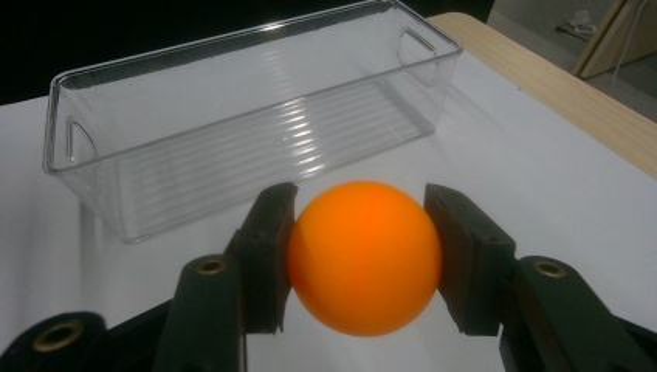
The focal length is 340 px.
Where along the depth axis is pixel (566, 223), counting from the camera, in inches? 9
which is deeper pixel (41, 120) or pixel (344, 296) pixel (41, 120)
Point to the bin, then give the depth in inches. (233, 123), 8in
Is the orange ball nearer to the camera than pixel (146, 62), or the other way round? orange ball
